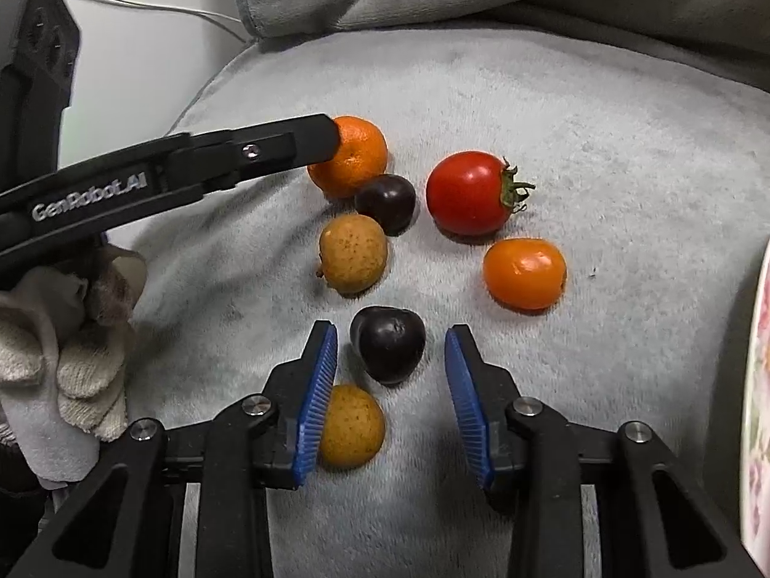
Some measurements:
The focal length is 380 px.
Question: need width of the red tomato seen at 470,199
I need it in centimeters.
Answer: About 3.2 cm.

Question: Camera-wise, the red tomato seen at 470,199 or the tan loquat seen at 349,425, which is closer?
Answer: The tan loquat.

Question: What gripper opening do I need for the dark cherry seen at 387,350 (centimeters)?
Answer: About 2.4 cm.

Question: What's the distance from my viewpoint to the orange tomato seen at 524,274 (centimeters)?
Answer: About 11.2 cm.

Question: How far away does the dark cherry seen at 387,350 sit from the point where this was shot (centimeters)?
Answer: About 11.3 cm.

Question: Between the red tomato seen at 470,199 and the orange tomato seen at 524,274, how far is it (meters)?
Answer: About 0.033 m.

